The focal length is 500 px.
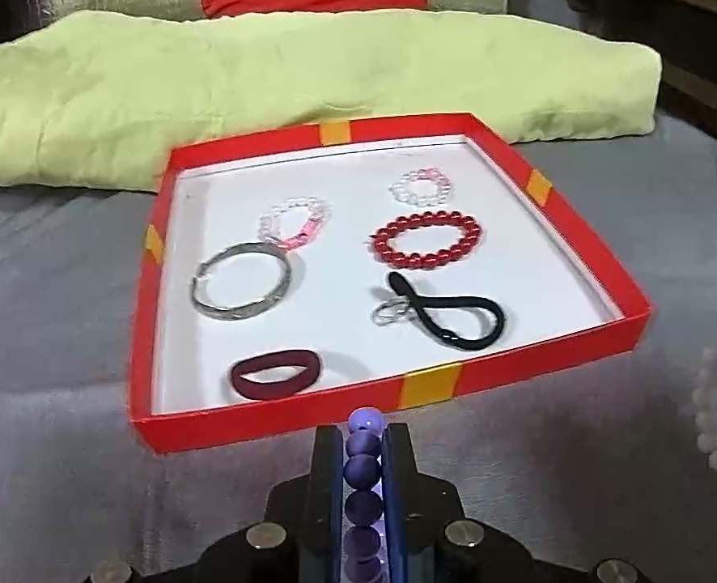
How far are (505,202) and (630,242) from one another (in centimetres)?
10.1

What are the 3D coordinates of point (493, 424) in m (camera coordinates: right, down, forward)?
(0.062, 0.061, 0.218)

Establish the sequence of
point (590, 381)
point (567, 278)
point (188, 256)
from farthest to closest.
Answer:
1. point (188, 256)
2. point (567, 278)
3. point (590, 381)

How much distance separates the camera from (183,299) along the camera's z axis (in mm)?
287

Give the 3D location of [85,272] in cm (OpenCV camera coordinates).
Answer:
(-19.3, -1.5, 31.4)

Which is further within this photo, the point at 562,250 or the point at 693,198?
the point at 693,198

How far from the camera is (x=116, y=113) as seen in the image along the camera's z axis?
1.143 feet

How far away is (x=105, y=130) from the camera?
34.7 cm

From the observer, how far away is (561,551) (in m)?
0.17

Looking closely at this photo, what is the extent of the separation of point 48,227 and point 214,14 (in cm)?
60.8

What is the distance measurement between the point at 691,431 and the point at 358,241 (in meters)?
0.23

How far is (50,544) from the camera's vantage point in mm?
169

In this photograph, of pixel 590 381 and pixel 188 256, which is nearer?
pixel 590 381

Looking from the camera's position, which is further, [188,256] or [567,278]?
[188,256]

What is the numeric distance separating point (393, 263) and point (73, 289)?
216mm

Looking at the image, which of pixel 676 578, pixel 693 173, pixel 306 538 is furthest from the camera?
pixel 693 173

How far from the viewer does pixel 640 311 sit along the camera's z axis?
0.24 metres

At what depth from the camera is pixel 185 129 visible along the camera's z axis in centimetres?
37.3

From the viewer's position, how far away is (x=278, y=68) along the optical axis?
1.316 feet

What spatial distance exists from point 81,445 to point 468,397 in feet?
0.63

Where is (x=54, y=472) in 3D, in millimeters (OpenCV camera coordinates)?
(-149, 87, 198)

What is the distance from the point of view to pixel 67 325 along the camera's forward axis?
0.27 metres

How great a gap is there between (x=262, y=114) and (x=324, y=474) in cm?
35.5
